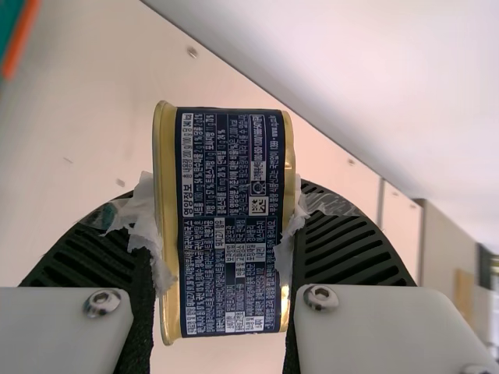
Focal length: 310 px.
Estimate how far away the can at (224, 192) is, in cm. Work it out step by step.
Physical span ≈ 8.1 cm
Endpoints: (221, 109), (231, 334)
Apparent span = √((231 − 221)² + (334 − 109)²) = 225 px
Distance from the camera = focal length × physical span ÷ apparent span = 310 × 8.1 ÷ 225 = 11.2 cm
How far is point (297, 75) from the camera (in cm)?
52.2
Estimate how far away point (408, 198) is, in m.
0.971
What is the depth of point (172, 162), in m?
0.100
